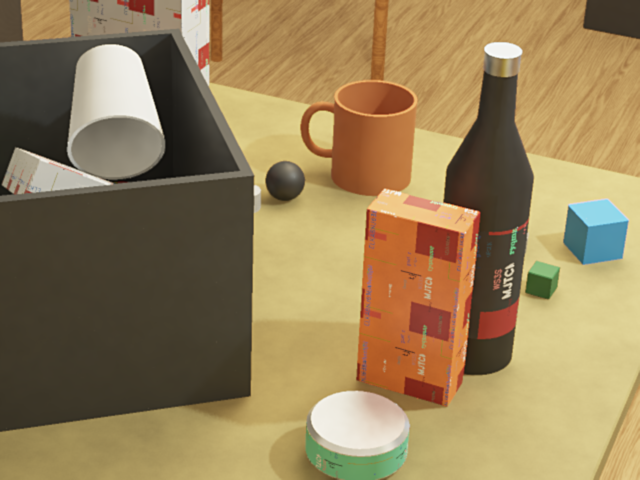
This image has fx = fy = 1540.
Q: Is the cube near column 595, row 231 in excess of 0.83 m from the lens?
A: yes
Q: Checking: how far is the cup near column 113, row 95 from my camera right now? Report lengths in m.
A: 1.35 m
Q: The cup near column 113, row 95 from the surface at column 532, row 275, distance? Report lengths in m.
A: 0.44 m
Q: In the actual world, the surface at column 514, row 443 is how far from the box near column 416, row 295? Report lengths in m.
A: 0.15 m
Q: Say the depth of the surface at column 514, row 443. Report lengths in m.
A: 1.30 m
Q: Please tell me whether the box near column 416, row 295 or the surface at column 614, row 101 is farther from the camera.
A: the surface at column 614, row 101
